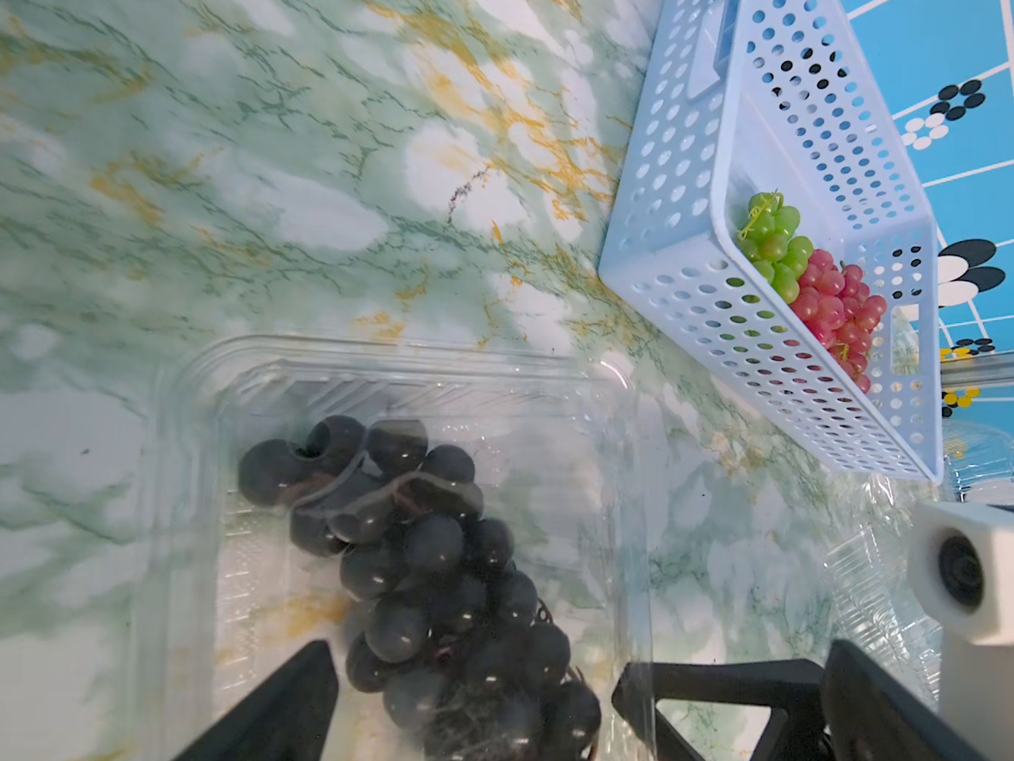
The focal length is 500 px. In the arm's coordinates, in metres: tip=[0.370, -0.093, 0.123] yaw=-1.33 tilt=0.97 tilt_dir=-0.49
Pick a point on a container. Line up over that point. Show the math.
Container: pixel (241, 595)
Spot straight below the gripper: (381, 601)
Error right in the picture ≈ -0.033 m
Error up in the picture ≈ 0.002 m
Picture right, in the arm's axes = (cos(yaw), sin(yaw)) = (cos(-1.33), sin(-1.33)) = (0.238, -0.971)
Picture up, in the arm's axes = (-sin(yaw), cos(yaw)) = (0.971, 0.238)
Move = error right · picture right + error up · picture up = -0.033 · (0.238, -0.971) + 0.002 · (0.971, 0.238) = (-0.006, 0.033) m
Goal = tip + move = (0.370, -0.093) + (-0.006, 0.033) = (0.364, -0.060) m
Distance to move = √((-0.006)² + 0.033²) = 0.034 m
Lined up before moving (within 0.02 m)? 0.034 ≥ 0.02, so no
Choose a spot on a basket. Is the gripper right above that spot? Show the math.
Basket: pixel (760, 73)
Spot straight below the gripper: (381, 601)
Error right in the picture ≈ 0.276 m
Error up in the picture ≈ 0.331 m
Picture right, in the arm's axes = (cos(yaw), sin(yaw)) = (cos(-1.33), sin(-1.33)) = (0.238, -0.971)
Picture up, in the arm's axes = (-sin(yaw), cos(yaw)) = (0.971, 0.238)
Move = error right · picture right + error up · picture up = 0.276 · (0.238, -0.971) + 0.331 · (0.971, 0.238) = (0.387, -0.189) m
Goal = tip + move = (0.370, -0.093) + (0.387, -0.189) = (0.757, -0.282) m
Distance to move = √(0.387² + (-0.189)²) = 0.431 m
Lined up (within 0.02 m)? 0.431 ≥ 0.02, so no
